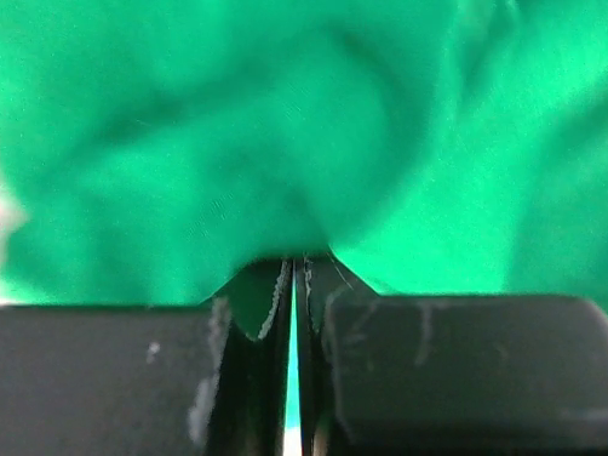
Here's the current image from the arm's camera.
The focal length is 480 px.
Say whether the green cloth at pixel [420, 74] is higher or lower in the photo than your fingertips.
In the photo, the green cloth at pixel [420, 74] appears higher than the fingertips.
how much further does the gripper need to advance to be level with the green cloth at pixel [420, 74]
Still 0.015 metres.
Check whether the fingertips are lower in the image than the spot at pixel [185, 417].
No.
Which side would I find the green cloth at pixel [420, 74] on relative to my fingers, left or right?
Right for the green cloth at pixel [420, 74].
